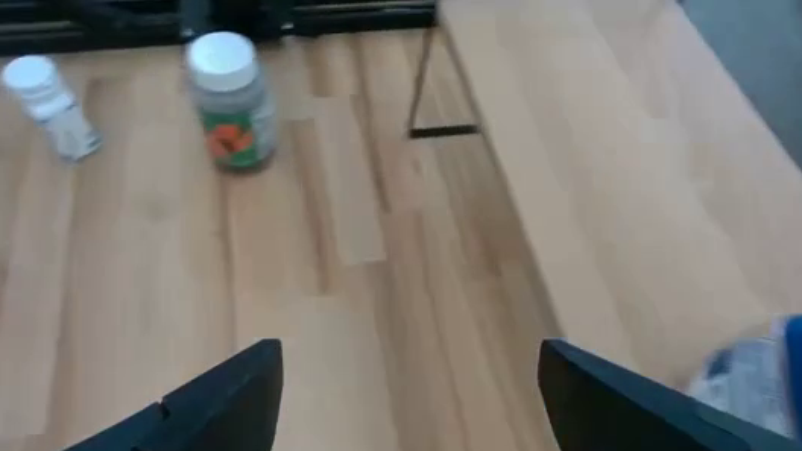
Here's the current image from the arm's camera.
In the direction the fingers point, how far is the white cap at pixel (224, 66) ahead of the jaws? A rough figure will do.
12 in

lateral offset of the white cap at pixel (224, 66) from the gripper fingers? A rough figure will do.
left by 5 in

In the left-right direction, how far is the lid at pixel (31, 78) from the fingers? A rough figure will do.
left by 11 in

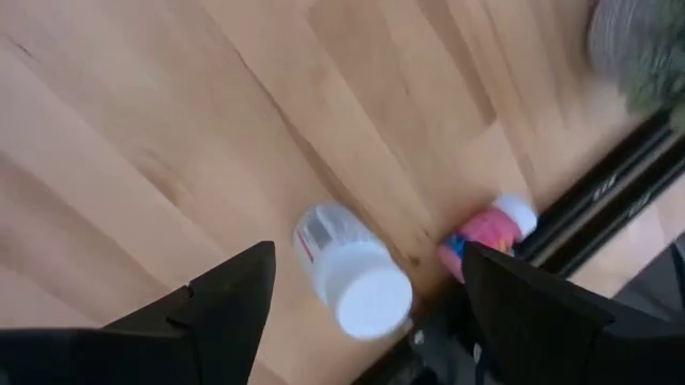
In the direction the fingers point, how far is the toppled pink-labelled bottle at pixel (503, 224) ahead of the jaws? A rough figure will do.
6 in

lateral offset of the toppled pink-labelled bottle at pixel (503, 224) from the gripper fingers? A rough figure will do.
right by 5 in

